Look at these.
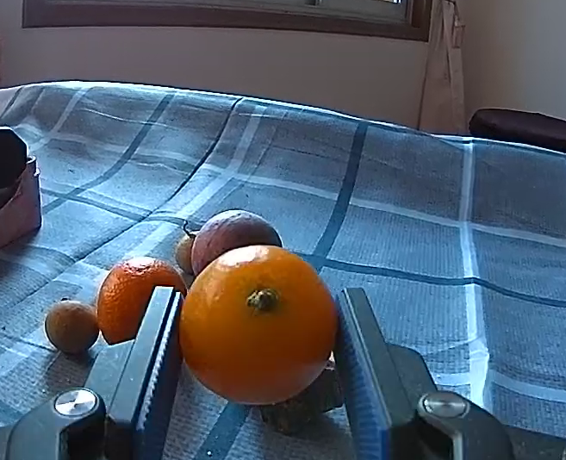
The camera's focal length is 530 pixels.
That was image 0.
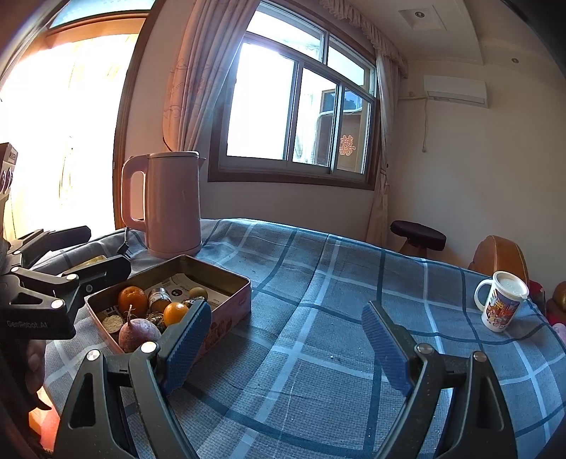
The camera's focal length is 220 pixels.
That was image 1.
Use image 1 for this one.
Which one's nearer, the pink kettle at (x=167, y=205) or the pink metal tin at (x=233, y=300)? The pink metal tin.
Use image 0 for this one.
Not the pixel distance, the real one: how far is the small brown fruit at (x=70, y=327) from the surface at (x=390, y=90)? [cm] Approximately 221 centimeters.
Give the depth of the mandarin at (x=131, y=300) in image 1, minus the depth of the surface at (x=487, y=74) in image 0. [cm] -220 centimeters.
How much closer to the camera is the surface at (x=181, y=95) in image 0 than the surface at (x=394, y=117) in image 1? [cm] 155 centimeters.
